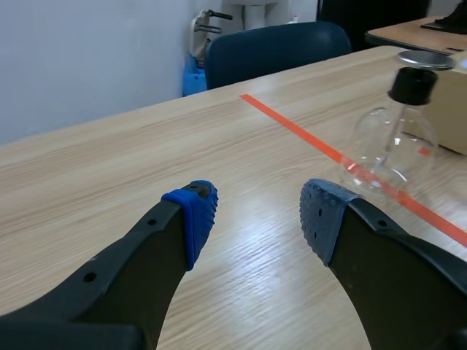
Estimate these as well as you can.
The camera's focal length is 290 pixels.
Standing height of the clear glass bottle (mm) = 141
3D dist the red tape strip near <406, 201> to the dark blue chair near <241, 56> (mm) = 498
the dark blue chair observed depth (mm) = 671
